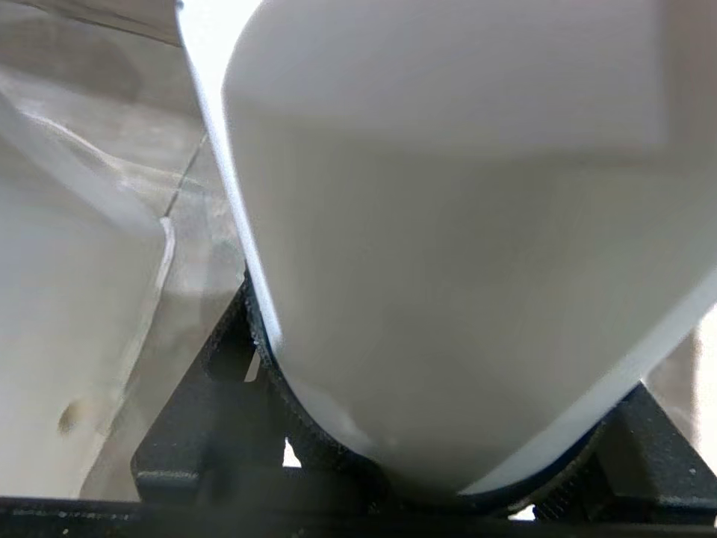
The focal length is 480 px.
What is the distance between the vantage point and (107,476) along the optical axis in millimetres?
267

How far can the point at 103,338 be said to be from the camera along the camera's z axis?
10.24 inches

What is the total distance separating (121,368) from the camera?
0.887ft

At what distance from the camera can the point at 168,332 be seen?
305 mm

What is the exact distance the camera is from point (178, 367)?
315 millimetres

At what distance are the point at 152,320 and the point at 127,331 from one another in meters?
0.021

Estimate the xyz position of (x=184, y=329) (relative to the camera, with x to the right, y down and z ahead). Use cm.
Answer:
(-11.5, 4.0, 31.7)

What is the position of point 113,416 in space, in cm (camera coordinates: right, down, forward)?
(-13.8, 8.3, 26.7)

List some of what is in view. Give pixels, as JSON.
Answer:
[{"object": "white rounded container", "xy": [461, 225]}]

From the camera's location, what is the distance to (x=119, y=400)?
10.64 inches

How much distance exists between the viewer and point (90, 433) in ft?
0.834

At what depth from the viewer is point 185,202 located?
341 millimetres
